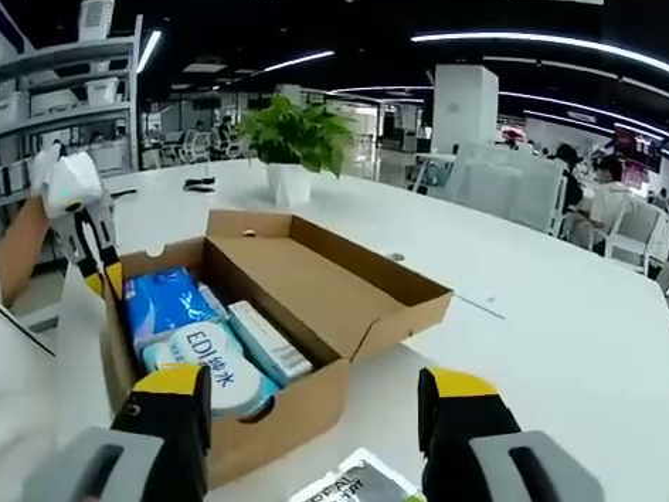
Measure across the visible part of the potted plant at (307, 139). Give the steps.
Physical size ≈ 28.3 cm
Endpoints: (263, 162), (348, 119)
Size in pixels = √((348 - 263)² + (162 - 119)²) = 95 px
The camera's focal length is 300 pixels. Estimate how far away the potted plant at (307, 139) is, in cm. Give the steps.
Distance = focal length × physical size / size in pixels = 300 × 28.3 / 95 = 89.4 cm
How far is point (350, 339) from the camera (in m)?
0.241
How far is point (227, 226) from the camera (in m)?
0.443
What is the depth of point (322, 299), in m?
0.308
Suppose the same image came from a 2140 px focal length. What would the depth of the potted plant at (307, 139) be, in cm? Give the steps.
Distance = focal length × physical size / size in pixels = 2140 × 28.3 / 95 = 637.5 cm
